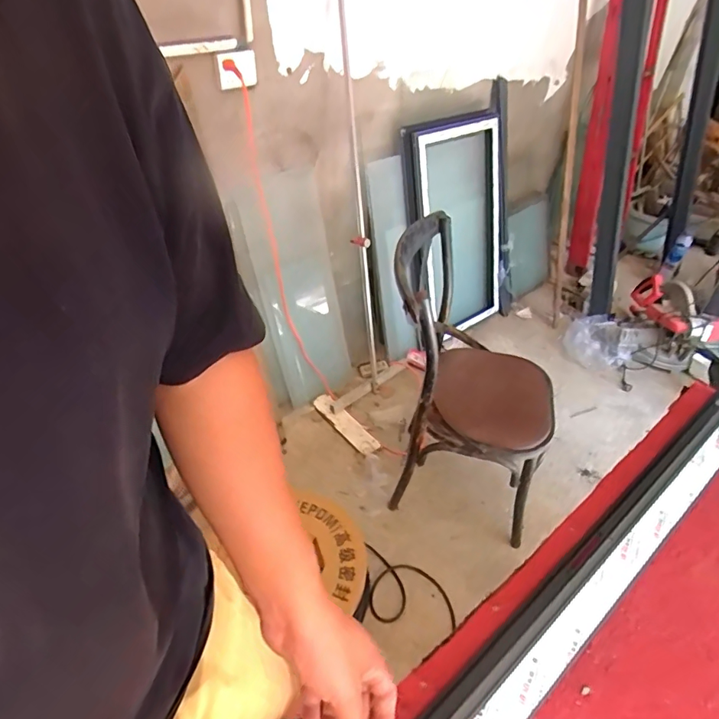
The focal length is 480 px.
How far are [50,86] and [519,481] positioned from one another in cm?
133.8

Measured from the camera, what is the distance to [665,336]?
201.5 centimetres

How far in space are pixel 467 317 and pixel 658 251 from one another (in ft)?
3.705

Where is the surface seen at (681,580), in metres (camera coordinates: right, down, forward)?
(0.401, 0.275, 0.599)

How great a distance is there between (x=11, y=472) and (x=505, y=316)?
225.6 cm

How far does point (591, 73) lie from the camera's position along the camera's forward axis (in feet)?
6.896

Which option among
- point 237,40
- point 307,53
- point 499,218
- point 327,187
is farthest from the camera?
point 499,218

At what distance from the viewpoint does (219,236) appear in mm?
334

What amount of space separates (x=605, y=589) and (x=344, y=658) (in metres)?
0.321

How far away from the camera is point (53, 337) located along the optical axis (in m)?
0.191

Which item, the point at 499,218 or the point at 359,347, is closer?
the point at 359,347

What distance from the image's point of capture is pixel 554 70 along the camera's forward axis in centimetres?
203.6

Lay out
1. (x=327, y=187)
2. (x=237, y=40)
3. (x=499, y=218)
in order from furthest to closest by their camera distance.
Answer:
1. (x=499, y=218)
2. (x=327, y=187)
3. (x=237, y=40)

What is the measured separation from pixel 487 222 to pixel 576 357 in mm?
722

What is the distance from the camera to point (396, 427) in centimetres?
180.1

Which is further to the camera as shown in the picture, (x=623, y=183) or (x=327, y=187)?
(x=623, y=183)

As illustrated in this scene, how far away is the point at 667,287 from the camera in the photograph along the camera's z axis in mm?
2039

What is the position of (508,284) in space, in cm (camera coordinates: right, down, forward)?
(69.9, -35.1, 225.4)

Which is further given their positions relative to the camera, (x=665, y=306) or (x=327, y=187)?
(x=665, y=306)

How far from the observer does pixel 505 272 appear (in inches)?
88.75

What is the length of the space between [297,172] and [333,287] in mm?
494

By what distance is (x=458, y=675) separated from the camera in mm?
510

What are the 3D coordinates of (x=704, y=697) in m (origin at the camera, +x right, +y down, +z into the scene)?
(0.369, 0.363, 0.514)
